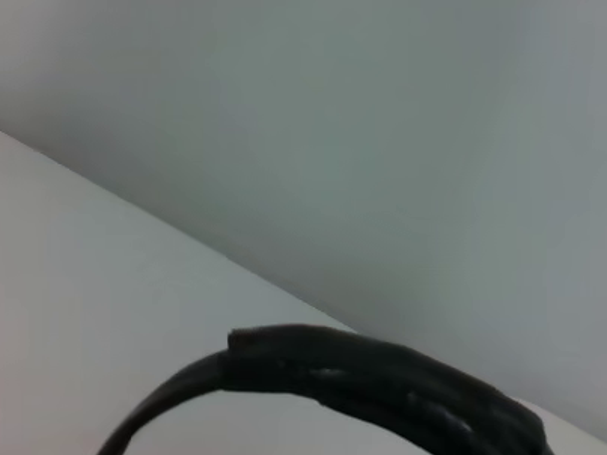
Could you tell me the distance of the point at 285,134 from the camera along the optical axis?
0.520m

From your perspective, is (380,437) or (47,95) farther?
(47,95)

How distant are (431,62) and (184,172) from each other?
175 millimetres

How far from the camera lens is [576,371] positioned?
1.546ft

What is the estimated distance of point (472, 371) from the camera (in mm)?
499

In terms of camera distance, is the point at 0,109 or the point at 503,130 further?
the point at 0,109

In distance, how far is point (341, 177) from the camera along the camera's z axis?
0.509 meters

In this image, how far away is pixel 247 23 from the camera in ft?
1.693

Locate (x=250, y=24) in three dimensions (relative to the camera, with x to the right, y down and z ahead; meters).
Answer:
(-0.030, -0.116, 0.516)

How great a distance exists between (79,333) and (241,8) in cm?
20.8

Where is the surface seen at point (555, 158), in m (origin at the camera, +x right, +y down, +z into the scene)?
(0.125, -0.034, 0.448)

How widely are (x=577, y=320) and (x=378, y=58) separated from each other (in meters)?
0.170

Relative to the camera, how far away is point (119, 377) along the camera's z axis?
40.0cm

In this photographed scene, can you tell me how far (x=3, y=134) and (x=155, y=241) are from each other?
14.1cm

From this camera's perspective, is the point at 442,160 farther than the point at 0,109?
No

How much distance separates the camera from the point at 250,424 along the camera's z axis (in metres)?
0.398

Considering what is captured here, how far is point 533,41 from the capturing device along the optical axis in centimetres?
43.9

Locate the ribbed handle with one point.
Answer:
(399, 403)
